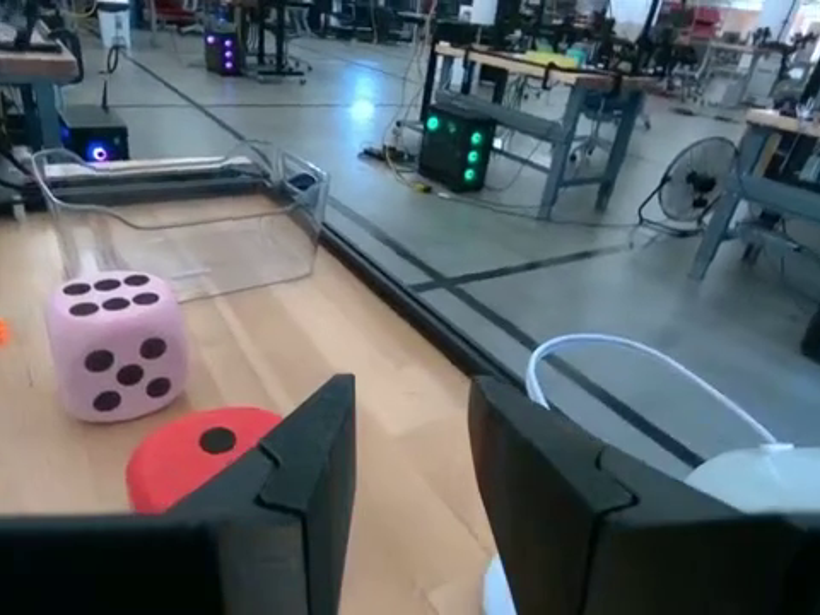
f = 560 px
In this shot, the vertical image direction of the pink die at (113, 310) with respect to the red die at (185, 453) is up.
As viewed by the camera, the pink die at (113, 310) sits, relative to the gripper fingers, on the left.
In the image, the sideways direction toward the red die at (185, 453) for the gripper is left.
